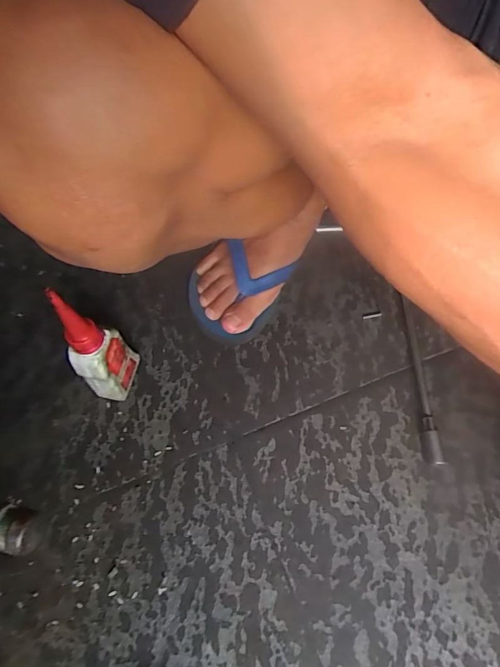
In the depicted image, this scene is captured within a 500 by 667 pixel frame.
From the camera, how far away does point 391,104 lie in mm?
170

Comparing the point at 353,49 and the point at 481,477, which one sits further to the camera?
the point at 481,477

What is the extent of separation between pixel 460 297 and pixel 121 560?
0.404m

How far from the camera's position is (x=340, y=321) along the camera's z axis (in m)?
0.533

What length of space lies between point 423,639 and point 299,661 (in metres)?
0.115

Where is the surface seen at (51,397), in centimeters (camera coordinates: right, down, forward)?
(-22.3, 7.2, 49.7)

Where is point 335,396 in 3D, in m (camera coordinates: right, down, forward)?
(0.095, 0.070, 0.495)

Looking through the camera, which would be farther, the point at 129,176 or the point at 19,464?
the point at 19,464

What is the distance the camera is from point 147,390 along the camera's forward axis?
500mm

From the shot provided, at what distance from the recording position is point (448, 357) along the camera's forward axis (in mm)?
515

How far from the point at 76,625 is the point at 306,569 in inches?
8.59

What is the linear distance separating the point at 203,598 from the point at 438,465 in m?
0.268

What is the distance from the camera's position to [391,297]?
21.42 inches

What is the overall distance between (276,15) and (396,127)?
6.3 cm

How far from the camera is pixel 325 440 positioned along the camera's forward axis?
1.559 feet

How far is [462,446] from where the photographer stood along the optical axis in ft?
1.558

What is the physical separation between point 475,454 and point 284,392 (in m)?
0.213

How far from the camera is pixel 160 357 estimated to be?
1.687 feet

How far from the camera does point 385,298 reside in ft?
1.783

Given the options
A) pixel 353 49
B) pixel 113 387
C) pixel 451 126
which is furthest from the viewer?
pixel 113 387

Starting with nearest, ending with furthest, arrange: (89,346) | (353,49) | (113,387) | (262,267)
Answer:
(353,49), (89,346), (113,387), (262,267)

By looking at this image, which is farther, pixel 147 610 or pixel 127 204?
pixel 147 610

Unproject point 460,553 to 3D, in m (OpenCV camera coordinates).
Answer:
(0.204, 0.214, 0.431)
